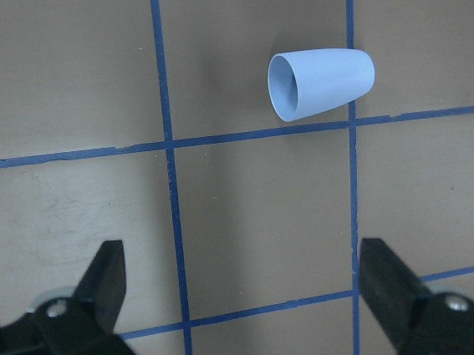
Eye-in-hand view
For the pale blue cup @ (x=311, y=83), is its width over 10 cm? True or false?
False
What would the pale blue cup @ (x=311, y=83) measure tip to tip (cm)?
I'd guess 12.1 cm.
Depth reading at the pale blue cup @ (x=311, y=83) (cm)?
Roughly 42.3 cm.
